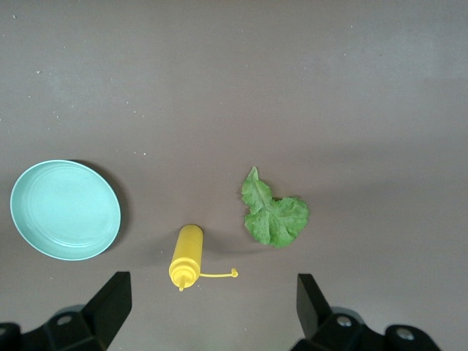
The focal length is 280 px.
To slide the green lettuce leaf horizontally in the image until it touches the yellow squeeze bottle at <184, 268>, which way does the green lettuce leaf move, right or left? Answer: left
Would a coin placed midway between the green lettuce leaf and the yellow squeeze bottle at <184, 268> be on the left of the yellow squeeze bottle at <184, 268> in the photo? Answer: no
